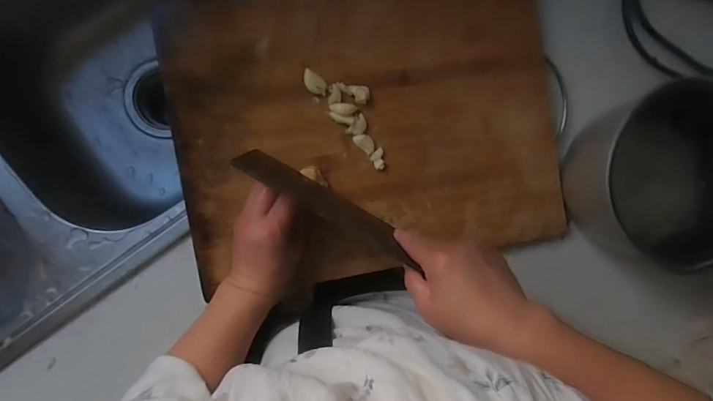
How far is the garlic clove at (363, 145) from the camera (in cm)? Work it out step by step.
Edge pixels: (354, 136), (373, 152)
True size ≈ 2.6 cm
Apparent size = sqrt((373 - 354)^2 + (152 - 136)^2) = 25 px
Focal length ≈ 440 px
Depth = focal length * true size / apparent size = 440 * 2.6 / 25 = 45.8 cm
